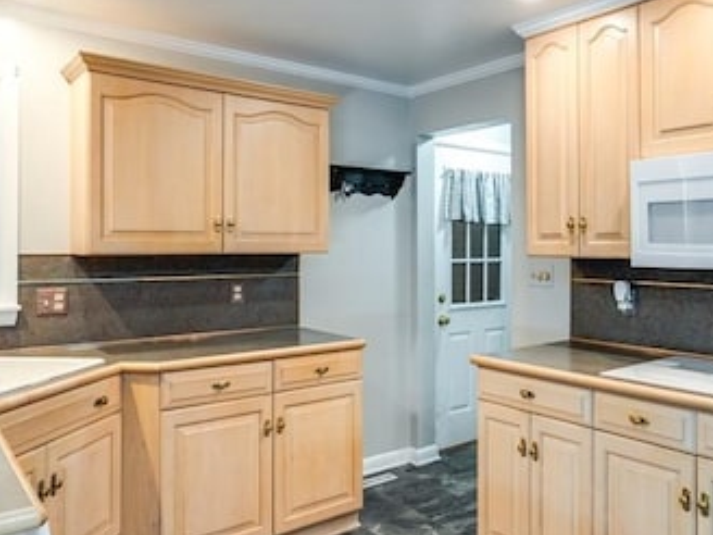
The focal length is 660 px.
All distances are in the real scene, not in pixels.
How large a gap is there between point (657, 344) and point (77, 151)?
267 centimetres

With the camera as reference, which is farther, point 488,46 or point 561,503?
point 488,46

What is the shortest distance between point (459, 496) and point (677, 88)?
8.14ft

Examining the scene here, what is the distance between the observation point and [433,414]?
4314mm

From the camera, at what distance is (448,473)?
4.08 m

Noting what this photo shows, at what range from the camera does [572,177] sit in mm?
2716

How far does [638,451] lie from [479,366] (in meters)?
0.79

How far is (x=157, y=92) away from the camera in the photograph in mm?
3043

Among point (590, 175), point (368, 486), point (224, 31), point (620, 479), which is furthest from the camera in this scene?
point (368, 486)

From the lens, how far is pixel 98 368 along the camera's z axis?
273 centimetres

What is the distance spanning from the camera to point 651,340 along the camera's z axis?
8.98 ft

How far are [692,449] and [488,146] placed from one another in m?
3.04

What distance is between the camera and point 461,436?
15.0 feet

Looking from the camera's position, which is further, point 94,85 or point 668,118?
point 94,85

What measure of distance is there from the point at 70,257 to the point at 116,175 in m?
0.47

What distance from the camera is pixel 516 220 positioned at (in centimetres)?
345

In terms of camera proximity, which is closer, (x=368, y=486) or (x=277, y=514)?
(x=277, y=514)

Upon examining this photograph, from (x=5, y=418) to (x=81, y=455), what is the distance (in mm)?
435

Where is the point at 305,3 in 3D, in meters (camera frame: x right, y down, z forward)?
(-0.20, -1.13, 2.81)

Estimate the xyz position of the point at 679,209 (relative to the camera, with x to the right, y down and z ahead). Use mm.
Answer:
(1177, -209, 2236)

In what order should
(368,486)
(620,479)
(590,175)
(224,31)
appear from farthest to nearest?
(368,486) → (224,31) → (590,175) → (620,479)

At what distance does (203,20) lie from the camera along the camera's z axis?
312 centimetres

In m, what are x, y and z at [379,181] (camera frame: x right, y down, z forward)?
(0.16, -0.53, 4.01)
